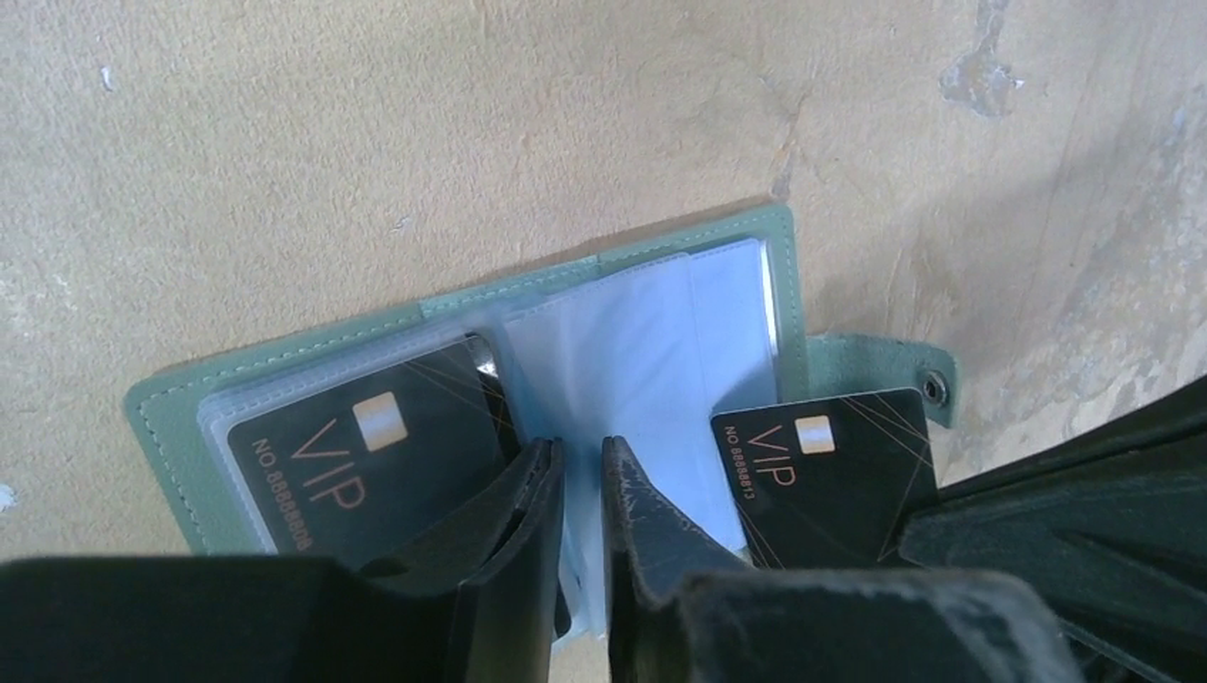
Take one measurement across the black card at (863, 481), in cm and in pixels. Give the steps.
Actual span ≈ 5.2 cm
Edges: (735, 500), (933, 472)
Span in pixels = √((933 − 735)² + (500 − 472)²) = 200 px
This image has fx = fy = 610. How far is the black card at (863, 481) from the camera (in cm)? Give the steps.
Distance = focal length × actual span / span in pixels = 610 × 5.2 / 200 = 15.9 cm
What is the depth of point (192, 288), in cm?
12.1
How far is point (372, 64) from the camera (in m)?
0.125
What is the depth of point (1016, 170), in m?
0.206
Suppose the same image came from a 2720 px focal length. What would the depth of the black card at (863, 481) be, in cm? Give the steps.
Distance = focal length × actual span / span in pixels = 2720 × 5.2 / 200 = 70.7 cm
